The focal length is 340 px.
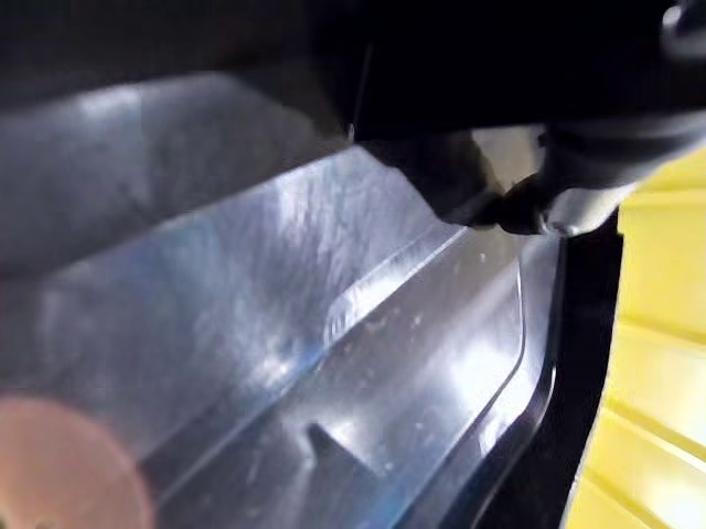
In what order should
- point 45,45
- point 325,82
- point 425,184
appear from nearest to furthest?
point 45,45, point 325,82, point 425,184

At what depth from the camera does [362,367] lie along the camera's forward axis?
0.263ft

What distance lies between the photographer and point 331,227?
0.226 feet

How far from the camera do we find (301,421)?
0.235 ft

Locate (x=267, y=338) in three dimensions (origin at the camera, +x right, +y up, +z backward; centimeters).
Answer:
(-1.8, -1.0, -6.5)

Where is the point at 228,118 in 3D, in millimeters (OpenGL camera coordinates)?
(-20, 26, -54)

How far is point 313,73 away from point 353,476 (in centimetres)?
8.3

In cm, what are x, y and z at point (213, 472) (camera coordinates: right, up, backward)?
(-2.5, -3.2, -5.9)

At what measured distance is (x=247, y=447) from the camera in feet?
0.209

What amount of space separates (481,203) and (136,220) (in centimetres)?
8.0

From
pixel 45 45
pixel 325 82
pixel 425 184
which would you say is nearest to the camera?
pixel 45 45

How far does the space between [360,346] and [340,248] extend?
23mm

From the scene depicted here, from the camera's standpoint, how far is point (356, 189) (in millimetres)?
70

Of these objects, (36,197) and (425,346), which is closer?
(36,197)

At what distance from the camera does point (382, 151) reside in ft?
0.233

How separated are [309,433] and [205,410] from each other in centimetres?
2.3

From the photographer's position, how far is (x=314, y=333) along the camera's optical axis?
71 millimetres

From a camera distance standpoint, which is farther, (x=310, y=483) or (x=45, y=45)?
(x=310, y=483)

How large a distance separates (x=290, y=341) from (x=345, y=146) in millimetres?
40

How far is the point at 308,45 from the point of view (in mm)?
57

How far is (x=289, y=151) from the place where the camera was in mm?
61

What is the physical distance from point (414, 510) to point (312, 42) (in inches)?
4.77
